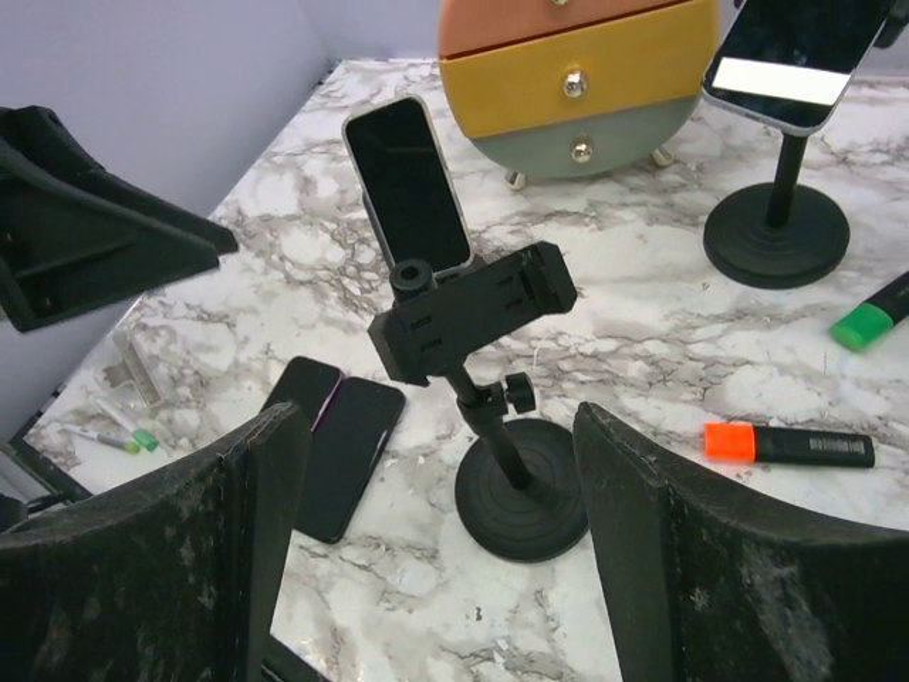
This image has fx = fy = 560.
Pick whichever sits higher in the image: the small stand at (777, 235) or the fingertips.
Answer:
The small stand at (777, 235).
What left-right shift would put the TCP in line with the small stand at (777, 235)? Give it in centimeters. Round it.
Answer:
Right 28 centimeters.
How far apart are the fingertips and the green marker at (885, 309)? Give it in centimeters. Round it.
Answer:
42 centimeters.
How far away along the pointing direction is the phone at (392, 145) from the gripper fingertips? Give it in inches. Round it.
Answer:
14 inches.
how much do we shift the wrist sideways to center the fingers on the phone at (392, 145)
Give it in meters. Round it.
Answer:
Left 0.05 meters.
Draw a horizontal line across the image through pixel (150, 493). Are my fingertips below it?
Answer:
No.
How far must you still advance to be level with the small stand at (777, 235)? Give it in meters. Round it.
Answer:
0.29 meters.
